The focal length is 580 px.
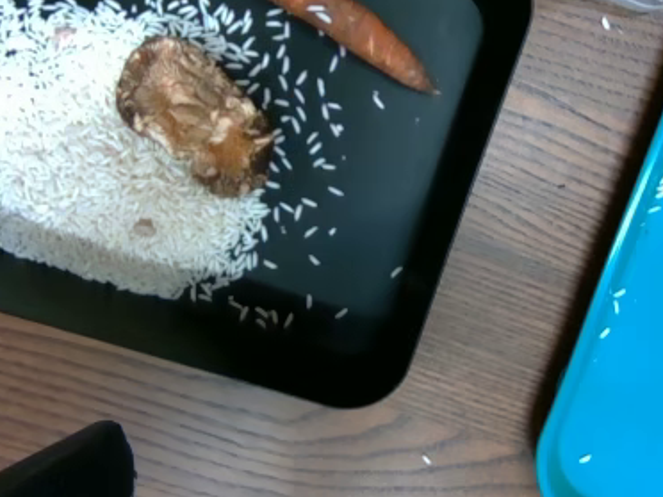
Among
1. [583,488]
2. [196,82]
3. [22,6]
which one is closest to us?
[196,82]

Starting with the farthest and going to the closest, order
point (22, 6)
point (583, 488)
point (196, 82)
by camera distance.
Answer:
point (583, 488) → point (22, 6) → point (196, 82)

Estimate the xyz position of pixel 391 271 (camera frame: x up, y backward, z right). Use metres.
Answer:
(-0.010, -0.261, 0.028)

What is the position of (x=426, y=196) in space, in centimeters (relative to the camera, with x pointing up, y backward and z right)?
(2.3, -25.4, 4.3)

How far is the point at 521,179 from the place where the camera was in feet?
0.829

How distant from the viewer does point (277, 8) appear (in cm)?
24.4

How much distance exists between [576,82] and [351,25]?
0.102m

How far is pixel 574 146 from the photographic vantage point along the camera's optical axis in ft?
0.816

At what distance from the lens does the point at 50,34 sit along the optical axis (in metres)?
0.253

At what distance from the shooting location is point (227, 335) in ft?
0.883

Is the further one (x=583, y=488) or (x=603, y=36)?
(x=583, y=488)

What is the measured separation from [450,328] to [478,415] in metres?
0.047

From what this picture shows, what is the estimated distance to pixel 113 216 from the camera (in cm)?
26.4

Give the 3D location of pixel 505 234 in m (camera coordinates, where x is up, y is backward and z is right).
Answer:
(0.007, -0.258, 0.080)

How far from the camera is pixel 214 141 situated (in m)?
0.237

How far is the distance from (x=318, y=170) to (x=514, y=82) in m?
0.094

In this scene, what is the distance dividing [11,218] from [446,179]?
0.188 meters

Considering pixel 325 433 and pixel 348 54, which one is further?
pixel 325 433

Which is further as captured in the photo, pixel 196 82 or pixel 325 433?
pixel 325 433

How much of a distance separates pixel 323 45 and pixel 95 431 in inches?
7.59

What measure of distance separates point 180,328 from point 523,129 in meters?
0.176

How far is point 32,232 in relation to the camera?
0.880 feet

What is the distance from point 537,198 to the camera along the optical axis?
254mm
